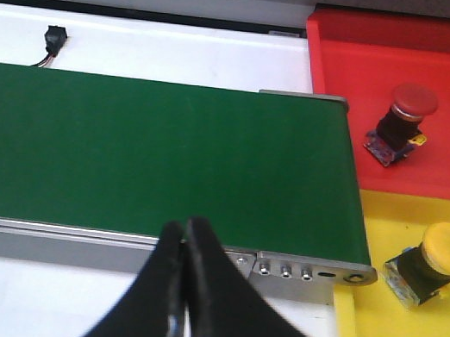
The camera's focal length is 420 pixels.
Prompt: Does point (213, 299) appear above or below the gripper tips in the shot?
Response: below

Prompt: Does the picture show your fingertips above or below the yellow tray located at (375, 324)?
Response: above

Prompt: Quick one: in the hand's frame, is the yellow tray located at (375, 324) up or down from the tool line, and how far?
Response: down 17 cm

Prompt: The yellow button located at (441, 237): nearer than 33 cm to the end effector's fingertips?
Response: yes

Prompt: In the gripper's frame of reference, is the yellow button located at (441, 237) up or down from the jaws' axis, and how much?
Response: down 9 cm

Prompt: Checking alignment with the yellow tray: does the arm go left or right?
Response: right

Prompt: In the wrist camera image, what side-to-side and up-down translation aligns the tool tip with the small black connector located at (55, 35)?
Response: left 15 cm, then up 1 cm

